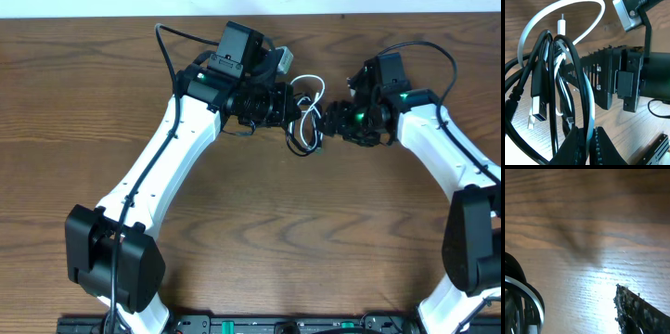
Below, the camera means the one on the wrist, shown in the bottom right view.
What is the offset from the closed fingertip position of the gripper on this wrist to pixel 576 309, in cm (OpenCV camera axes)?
(0.2, 4.1, 10.0)

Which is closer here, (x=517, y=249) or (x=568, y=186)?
(x=568, y=186)

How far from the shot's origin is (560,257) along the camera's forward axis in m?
0.18

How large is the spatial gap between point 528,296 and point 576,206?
0.355 feet

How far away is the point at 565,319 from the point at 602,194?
0.545 ft

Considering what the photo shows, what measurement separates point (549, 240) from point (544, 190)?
0.193 ft

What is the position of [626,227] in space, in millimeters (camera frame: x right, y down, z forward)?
(36, -23, 150)

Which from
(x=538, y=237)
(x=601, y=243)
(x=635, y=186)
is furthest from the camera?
(x=538, y=237)

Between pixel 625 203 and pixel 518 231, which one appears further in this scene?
pixel 518 231

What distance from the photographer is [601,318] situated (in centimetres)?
18.4

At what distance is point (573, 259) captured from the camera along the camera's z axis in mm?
177

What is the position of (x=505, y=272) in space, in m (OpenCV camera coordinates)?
(-0.048, 0.012, 0.081)

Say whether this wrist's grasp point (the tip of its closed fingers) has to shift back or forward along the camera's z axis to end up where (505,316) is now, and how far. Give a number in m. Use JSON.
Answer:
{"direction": "back", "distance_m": 0.022}

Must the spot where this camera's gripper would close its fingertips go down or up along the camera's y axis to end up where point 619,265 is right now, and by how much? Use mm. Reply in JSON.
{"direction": "up", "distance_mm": 20}

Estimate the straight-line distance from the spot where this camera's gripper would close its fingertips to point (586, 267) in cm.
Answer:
8.3

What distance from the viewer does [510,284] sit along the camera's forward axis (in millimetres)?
80

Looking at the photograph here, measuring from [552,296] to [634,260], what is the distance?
116mm

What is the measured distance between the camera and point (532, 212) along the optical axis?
0.590ft

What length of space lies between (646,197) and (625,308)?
0.327 feet

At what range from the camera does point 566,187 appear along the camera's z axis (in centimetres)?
15.8

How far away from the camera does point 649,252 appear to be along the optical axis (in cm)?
14.9

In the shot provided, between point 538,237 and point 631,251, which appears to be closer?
point 631,251

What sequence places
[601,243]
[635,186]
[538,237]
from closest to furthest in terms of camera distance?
1. [635,186]
2. [601,243]
3. [538,237]

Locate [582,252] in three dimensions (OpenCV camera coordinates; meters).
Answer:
(-0.006, 0.001, 0.171)

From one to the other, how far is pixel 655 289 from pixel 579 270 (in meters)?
0.08

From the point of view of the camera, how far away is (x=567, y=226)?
17.0 centimetres

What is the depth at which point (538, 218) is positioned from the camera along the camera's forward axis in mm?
179
